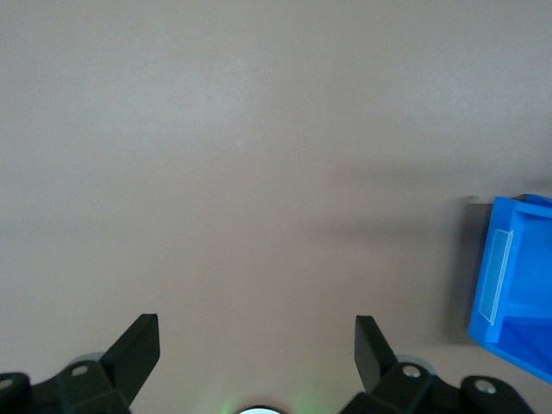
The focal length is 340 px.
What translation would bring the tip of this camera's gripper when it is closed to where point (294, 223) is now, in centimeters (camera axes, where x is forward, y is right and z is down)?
(41.4, 3.8, -4.0)

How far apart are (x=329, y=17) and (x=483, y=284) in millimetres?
490

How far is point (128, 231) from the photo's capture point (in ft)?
1.973

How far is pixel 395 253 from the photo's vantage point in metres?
0.578

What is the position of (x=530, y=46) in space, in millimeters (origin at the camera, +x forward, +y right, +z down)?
(493, 375, -244)

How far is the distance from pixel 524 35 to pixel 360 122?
264mm

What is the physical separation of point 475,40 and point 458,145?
0.154 m

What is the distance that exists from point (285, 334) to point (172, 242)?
10.61 inches

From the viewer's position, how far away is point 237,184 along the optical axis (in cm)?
56.9

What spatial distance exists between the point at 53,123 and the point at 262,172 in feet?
1.206

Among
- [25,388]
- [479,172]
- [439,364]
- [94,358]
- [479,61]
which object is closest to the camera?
[25,388]

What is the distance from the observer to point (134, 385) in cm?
12.5

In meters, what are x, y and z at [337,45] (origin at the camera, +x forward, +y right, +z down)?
(0.510, 0.091, -0.254)

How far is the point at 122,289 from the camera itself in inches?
24.75

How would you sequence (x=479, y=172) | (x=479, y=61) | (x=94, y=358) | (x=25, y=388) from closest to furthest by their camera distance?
1. (x=25, y=388)
2. (x=479, y=61)
3. (x=479, y=172)
4. (x=94, y=358)

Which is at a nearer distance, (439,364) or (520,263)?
(520,263)

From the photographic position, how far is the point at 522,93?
508mm

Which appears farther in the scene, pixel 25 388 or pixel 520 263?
pixel 520 263

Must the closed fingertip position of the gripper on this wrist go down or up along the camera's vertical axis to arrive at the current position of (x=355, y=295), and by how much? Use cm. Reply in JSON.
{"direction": "down", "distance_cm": 9.0}

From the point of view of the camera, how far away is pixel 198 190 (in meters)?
0.576

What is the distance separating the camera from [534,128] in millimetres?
518

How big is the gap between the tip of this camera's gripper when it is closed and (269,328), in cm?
48.8

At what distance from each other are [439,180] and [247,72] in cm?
35.7

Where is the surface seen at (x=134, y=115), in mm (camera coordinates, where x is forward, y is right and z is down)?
(555, -241, -159)

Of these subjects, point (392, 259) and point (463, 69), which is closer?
point (463, 69)

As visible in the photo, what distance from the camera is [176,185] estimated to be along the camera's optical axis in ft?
1.893

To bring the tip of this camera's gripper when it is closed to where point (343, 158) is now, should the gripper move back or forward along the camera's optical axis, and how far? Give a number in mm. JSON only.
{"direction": "forward", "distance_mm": 384}
